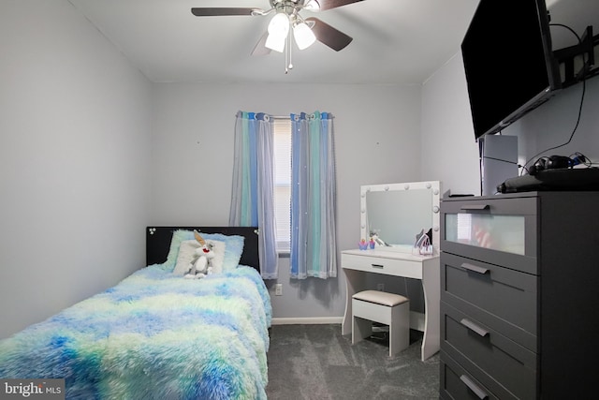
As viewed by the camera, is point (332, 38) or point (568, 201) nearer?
point (568, 201)

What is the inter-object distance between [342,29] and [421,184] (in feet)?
4.82

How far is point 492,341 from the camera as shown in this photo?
138 centimetres

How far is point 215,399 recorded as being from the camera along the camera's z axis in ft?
4.07

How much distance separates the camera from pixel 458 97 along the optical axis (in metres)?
2.79

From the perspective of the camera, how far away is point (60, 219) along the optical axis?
6.39 ft

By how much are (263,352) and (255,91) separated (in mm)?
2543

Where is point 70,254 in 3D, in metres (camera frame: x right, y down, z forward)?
(-1.39, 0.33, 2.04)

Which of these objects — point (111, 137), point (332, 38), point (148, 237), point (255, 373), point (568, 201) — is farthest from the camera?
point (148, 237)

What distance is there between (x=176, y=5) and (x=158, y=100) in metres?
1.49

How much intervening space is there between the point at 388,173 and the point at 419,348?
5.52 ft

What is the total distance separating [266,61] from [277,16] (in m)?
1.10

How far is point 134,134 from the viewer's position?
298 cm

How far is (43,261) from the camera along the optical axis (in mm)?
1812

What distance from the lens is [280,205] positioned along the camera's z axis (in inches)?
137

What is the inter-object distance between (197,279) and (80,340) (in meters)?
1.18

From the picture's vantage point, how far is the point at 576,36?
156 cm

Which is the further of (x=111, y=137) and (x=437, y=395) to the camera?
(x=111, y=137)

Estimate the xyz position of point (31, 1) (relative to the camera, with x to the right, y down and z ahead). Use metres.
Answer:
(-1.37, -1.02, 1.72)

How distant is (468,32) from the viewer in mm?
1945

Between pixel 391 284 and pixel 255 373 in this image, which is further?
pixel 391 284

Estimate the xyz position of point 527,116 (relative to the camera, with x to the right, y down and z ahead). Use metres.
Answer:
(1.32, -0.48, 1.95)

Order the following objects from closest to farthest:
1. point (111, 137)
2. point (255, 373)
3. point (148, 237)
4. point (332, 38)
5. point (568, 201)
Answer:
point (568, 201) < point (255, 373) < point (332, 38) < point (111, 137) < point (148, 237)
